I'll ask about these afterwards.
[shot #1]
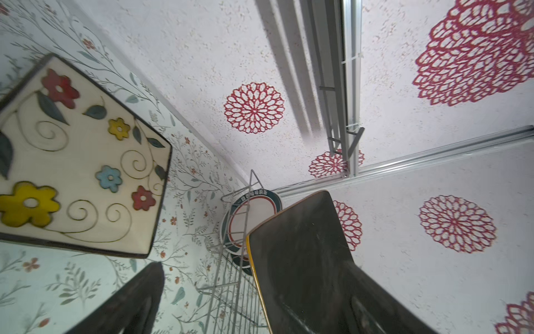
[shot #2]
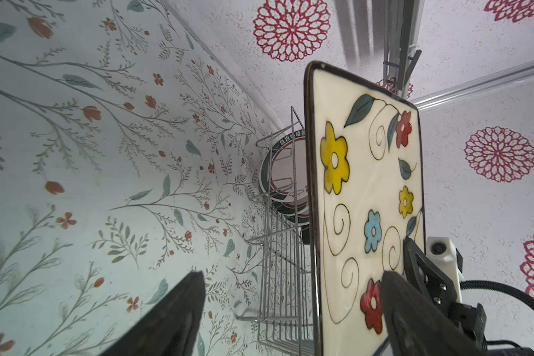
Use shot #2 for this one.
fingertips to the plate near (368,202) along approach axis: 9 centimeters
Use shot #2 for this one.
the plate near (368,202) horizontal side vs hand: right
